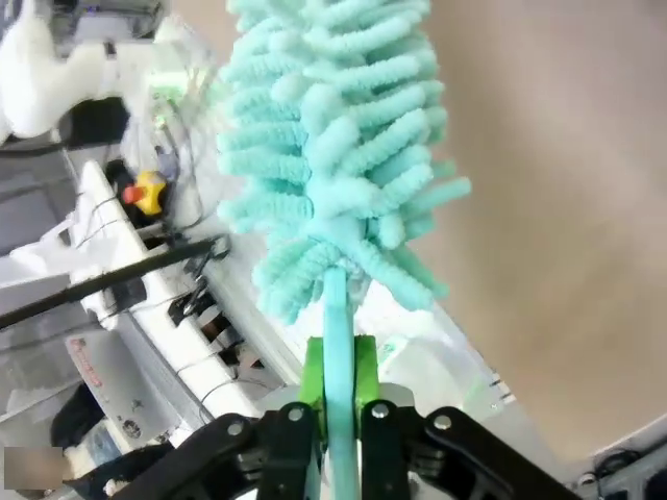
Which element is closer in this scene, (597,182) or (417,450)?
(417,450)

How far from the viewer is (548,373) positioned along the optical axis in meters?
0.351

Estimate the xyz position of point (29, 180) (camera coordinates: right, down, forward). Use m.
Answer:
(-3.195, -0.808, 2.963)

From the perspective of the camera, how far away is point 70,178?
10.911 feet

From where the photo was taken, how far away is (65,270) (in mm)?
747

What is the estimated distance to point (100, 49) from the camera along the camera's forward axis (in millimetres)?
547

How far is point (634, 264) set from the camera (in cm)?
27.4

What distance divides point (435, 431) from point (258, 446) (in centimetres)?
4.7

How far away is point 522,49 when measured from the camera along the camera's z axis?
0.278m

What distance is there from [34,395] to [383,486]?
354.2cm

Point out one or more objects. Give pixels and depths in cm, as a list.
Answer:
- fluffy teal duster (334, 135): 10.3 cm

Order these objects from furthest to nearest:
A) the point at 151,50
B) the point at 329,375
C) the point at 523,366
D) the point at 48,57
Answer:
1. the point at 151,50
2. the point at 48,57
3. the point at 523,366
4. the point at 329,375

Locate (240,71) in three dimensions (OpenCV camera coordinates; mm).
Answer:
(-33, -66, 119)

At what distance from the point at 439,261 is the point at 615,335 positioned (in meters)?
0.208

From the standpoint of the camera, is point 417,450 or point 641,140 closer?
point 417,450

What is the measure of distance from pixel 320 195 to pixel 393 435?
71 millimetres

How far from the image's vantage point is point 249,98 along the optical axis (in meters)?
0.118

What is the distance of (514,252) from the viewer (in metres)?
0.341
